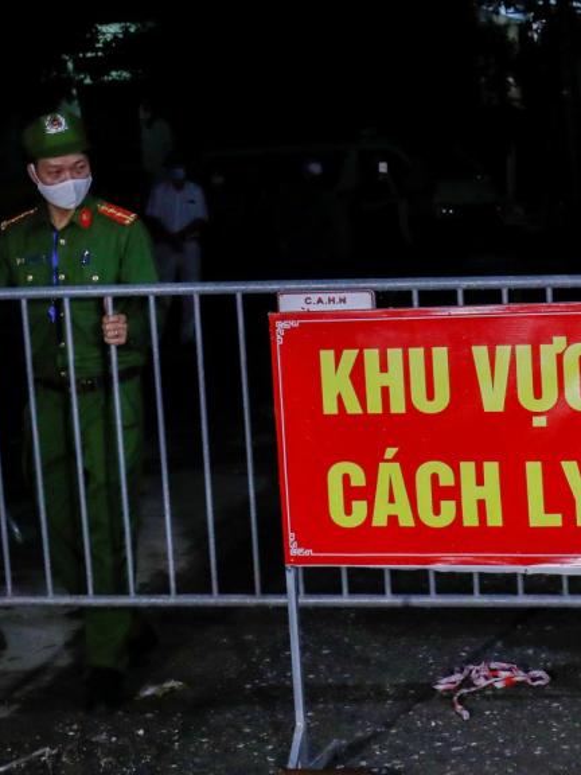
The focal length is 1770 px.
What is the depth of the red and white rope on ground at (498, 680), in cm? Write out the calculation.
Opposite edges: (454, 712), (547, 672)
Physical span ~ 34.8 cm
Apparent span = sqrt((547 - 454)**2 + (712 - 672)**2) = 101 px
Depth = focal length * physical span / apparent span = 1770 * 34.8 / 101 = 609.9 cm
